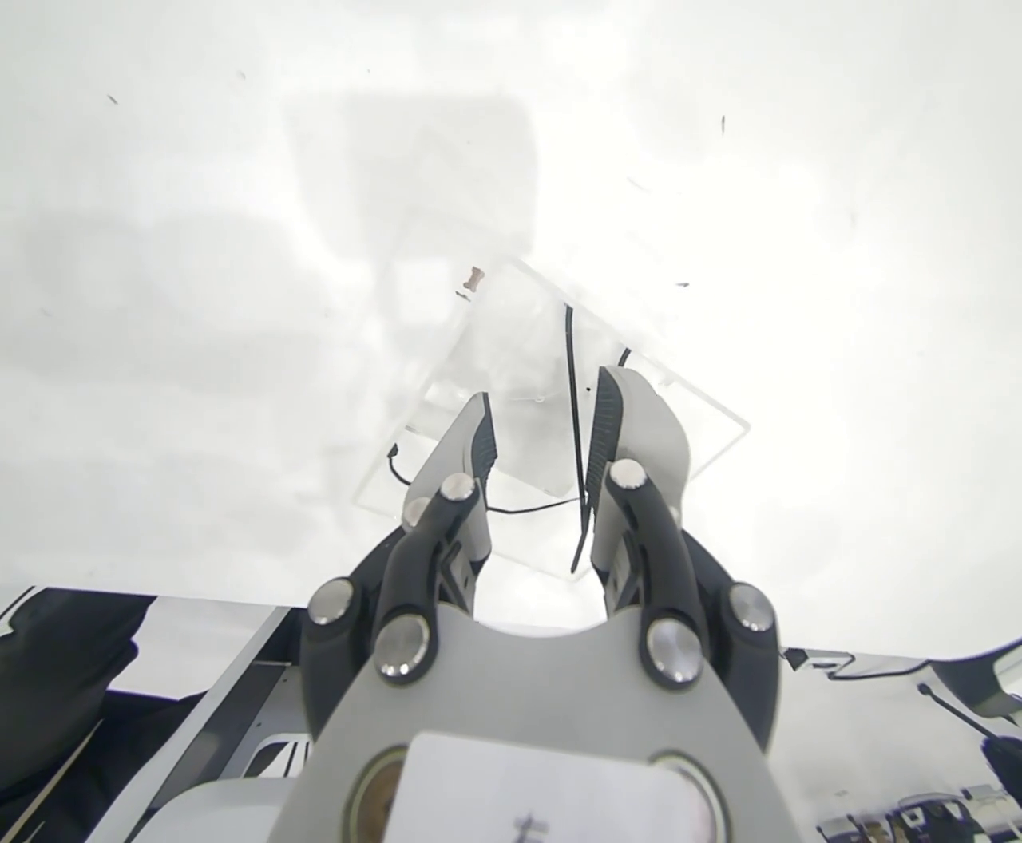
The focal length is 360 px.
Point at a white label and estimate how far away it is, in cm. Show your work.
Position in the image: (463, 789)
Opposite edges: (398, 787), (695, 787)
Size in pixels = 695 - 398 = 297 px
Physical size ~ 3.8 cm
Depth = focal length * physical size / size in pixels = 360 * 3.8 / 297 = 4.6 cm
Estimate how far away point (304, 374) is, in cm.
13.5
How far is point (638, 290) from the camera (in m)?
0.129
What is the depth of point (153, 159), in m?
0.100
